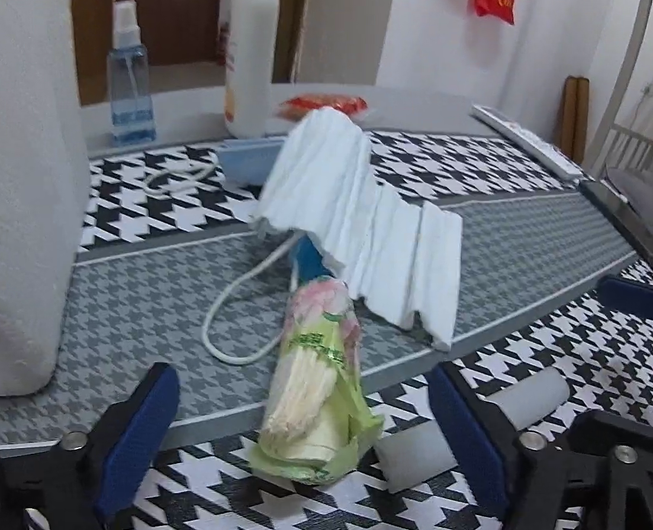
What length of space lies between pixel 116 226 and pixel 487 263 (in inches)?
9.46

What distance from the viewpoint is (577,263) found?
9.97 inches

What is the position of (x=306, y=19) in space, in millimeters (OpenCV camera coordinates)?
(-85, -1342, 1663)

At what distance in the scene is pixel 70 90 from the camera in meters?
0.158

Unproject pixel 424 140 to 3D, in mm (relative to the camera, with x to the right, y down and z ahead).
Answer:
(106, -132, 364)

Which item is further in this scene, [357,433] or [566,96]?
[566,96]

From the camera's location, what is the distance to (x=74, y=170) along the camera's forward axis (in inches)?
6.84

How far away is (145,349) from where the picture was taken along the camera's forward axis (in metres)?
0.145

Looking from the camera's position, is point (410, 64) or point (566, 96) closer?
point (410, 64)

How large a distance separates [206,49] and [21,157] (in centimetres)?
377.6

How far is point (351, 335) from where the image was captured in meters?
0.134

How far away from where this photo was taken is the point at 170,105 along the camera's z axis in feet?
1.125

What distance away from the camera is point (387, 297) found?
0.186m

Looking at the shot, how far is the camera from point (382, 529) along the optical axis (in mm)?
107

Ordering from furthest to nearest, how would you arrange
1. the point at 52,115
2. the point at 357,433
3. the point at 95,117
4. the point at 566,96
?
1. the point at 566,96
2. the point at 95,117
3. the point at 52,115
4. the point at 357,433

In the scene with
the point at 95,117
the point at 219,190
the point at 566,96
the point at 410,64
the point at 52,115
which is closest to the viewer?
the point at 52,115

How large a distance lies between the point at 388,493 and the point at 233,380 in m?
0.078

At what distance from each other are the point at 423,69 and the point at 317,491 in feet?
5.041

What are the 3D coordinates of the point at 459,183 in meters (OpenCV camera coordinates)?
(0.119, -0.072, 0.303)

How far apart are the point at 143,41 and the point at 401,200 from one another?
3680 mm

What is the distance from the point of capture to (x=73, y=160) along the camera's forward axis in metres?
0.172

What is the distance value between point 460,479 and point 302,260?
0.123 meters

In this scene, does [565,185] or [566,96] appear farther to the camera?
[566,96]
